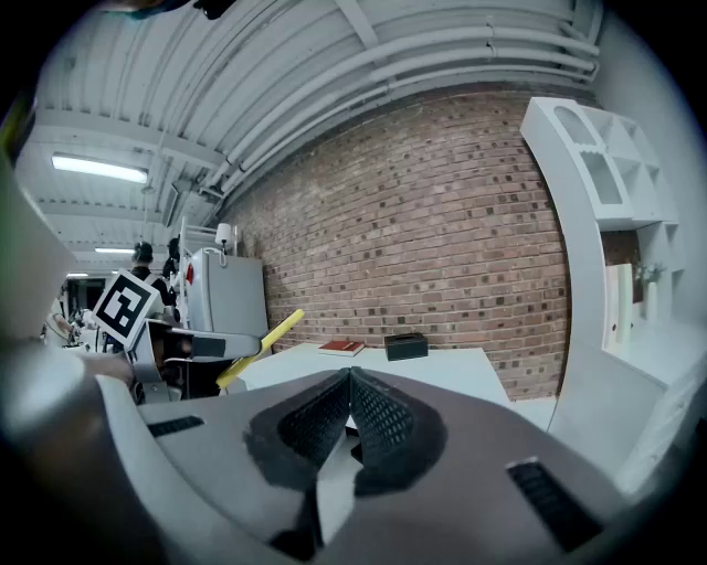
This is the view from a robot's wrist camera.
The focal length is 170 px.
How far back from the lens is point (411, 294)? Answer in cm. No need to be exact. 88
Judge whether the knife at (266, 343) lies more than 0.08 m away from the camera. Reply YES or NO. YES
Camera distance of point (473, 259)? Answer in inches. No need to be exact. 29
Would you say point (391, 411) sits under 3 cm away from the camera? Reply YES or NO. NO
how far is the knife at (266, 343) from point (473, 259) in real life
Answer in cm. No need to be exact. 92
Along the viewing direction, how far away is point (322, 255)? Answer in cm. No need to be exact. 115
